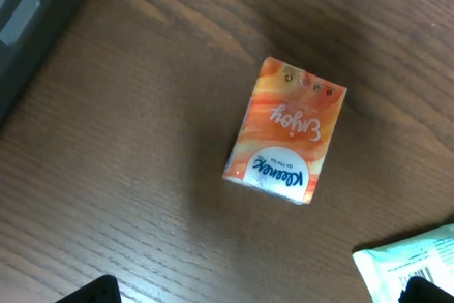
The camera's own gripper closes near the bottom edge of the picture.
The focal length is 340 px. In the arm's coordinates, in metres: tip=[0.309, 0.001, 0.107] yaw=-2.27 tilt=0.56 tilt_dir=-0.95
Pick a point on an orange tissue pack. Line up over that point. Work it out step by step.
Orange tissue pack: pixel (279, 150)
Where the gripper would land: (226, 246)
Offset right in the image ≈ 0.027 m
Offset up in the image ≈ 0.057 m
Image right, in the arm's axes = (cos(yaw), sin(yaw)) = (cos(-2.27), sin(-2.27)) = (-0.644, -0.765)
Image up, in the arm's axes = (-sin(yaw), cos(yaw)) = (0.765, -0.644)
Move = offset right × image right + offset up × image up = 0.027 × (-0.644, -0.765) + 0.057 × (0.765, -0.644) = (0.026, -0.057) m
Target = tip + move = (0.309, 0.001) + (0.026, -0.057) = (0.335, -0.056) m
Length of the move = √(0.026² + (-0.057)²) = 0.063 m
Lined up before the move (within 0.02 m)? 0.063 ≥ 0.02, so no
